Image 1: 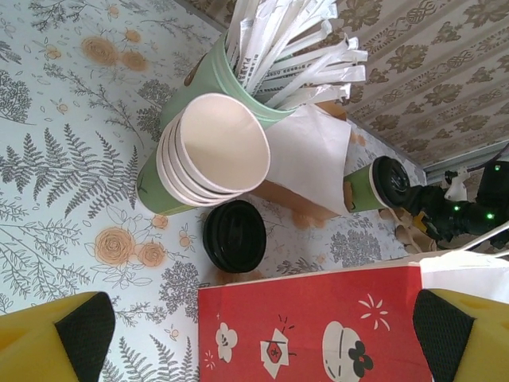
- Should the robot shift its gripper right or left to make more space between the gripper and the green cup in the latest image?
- left
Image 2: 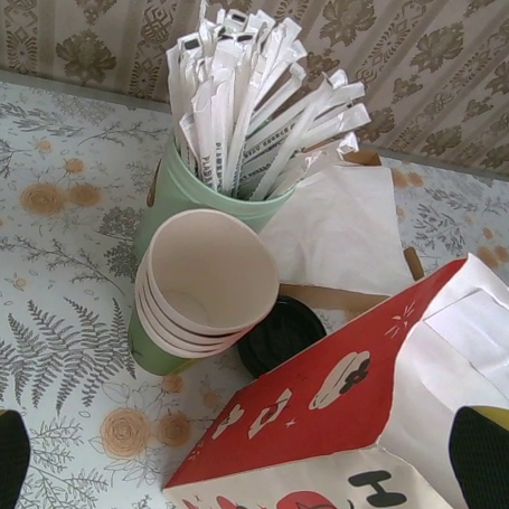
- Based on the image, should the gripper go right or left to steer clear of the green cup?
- right
